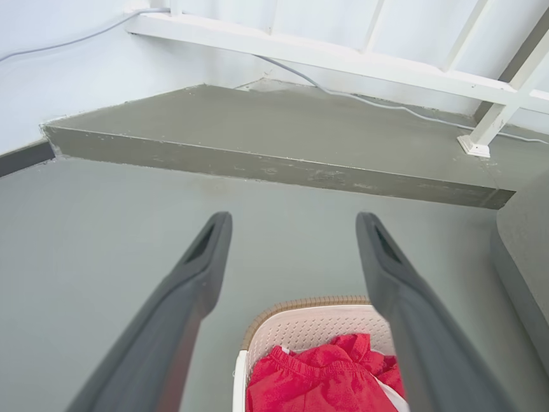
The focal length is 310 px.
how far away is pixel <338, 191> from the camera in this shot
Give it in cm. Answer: The camera is 70.5 cm from pixel <338, 191>.
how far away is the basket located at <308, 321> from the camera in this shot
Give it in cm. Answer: The camera is 41.4 cm from the basket located at <308, 321>.
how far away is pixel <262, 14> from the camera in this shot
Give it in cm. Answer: The camera is 73.6 cm from pixel <262, 14>.
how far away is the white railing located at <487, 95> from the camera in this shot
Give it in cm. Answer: The camera is 66.3 cm from the white railing located at <487, 95>.
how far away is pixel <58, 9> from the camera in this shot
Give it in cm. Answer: The camera is 46.6 cm from pixel <58, 9>.
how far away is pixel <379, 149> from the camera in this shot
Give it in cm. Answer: The camera is 71.8 cm from pixel <379, 149>.
